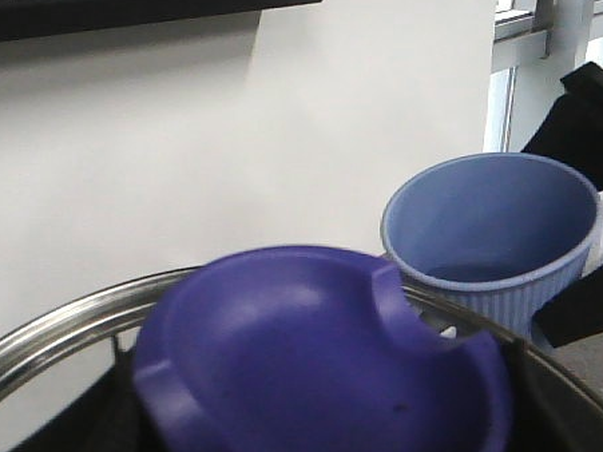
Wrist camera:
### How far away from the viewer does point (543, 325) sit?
The camera is 25.6 cm from point (543, 325).

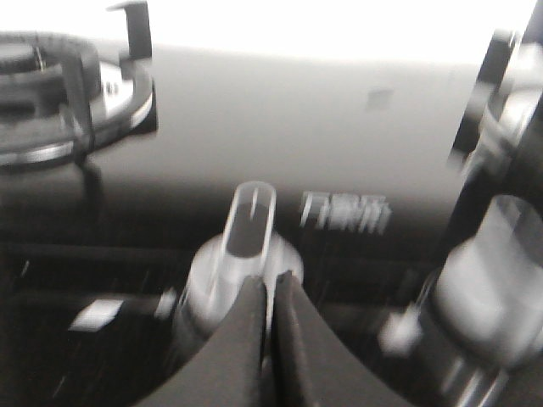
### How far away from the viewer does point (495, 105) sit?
The camera is 34.2 cm from point (495, 105).

